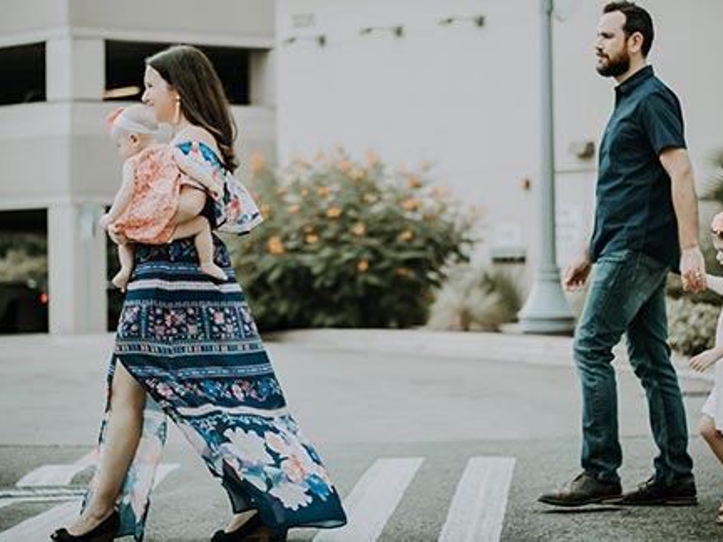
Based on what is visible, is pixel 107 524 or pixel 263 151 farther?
pixel 263 151

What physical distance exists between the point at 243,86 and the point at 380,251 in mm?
14553

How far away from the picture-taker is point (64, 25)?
31.2 m

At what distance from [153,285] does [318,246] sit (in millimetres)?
16185

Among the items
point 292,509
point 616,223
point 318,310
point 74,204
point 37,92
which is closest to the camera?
point 292,509

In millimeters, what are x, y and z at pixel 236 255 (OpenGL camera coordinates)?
(-1752, 223, -23332)

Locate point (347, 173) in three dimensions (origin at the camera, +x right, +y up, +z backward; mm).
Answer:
(-196, 1352, -22922)

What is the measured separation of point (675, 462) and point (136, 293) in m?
2.44

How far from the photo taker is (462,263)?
23169 millimetres

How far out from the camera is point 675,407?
23.2 feet

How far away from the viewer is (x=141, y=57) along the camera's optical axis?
1349 inches

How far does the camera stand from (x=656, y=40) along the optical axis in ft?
76.9

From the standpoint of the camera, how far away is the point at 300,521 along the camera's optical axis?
5875 millimetres

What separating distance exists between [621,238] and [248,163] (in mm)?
24086

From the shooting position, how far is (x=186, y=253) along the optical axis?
606 cm

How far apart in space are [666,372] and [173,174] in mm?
2368

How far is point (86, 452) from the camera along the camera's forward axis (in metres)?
9.74

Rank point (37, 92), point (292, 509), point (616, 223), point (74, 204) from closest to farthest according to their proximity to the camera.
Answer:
point (292, 509) → point (616, 223) → point (74, 204) → point (37, 92)

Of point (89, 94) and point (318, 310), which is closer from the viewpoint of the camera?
point (318, 310)

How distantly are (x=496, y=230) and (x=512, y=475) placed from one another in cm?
1811

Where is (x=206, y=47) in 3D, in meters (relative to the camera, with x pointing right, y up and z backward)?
(-3.03, 4.38, -32.54)

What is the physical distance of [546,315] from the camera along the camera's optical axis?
1836 centimetres

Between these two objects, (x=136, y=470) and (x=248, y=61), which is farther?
(x=248, y=61)
